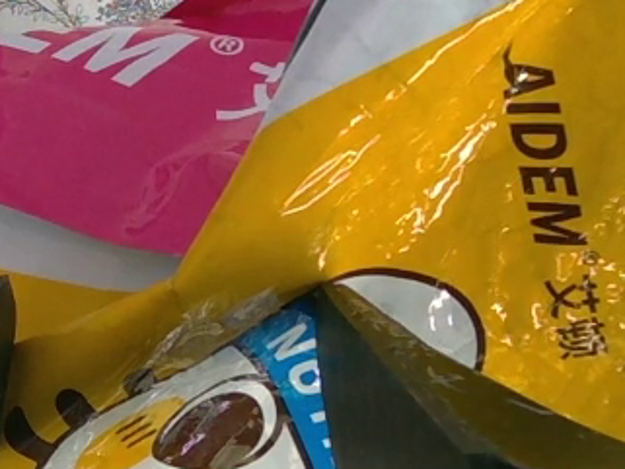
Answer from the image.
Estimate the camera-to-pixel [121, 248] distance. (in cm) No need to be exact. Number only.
14
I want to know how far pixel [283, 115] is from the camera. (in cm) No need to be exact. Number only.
12
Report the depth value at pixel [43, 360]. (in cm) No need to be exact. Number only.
13
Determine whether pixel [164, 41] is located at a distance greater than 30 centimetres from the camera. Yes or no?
no
